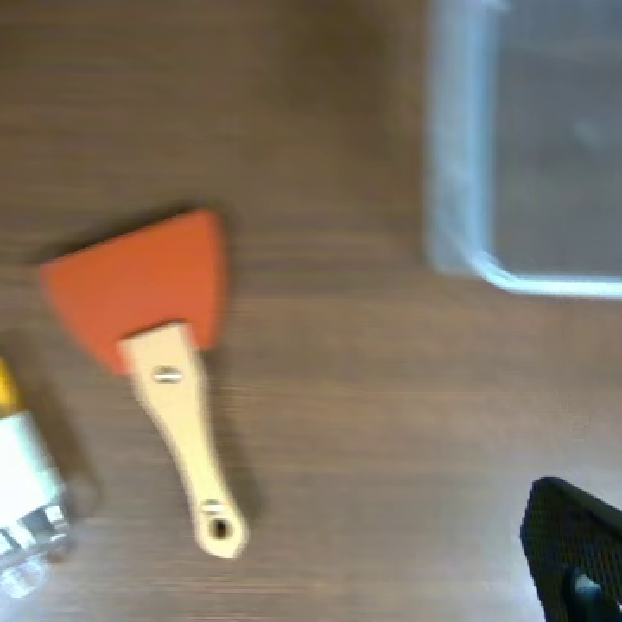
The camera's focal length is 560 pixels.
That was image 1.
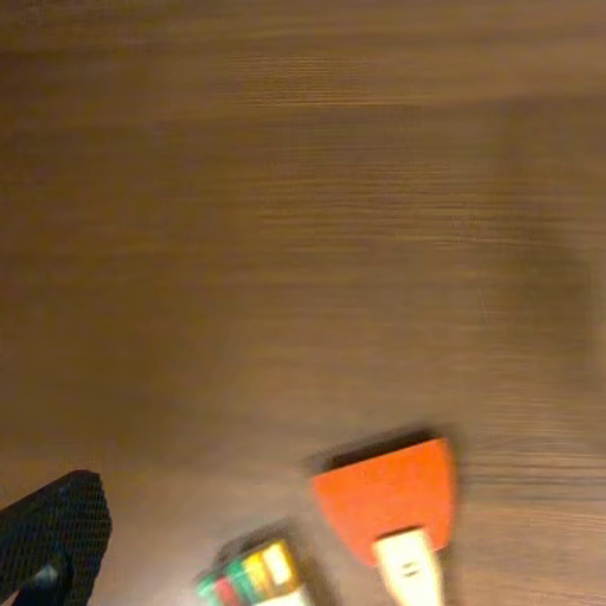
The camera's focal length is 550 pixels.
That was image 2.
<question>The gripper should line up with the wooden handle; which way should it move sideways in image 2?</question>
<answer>right</answer>
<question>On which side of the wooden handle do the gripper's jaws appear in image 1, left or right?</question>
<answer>right</answer>
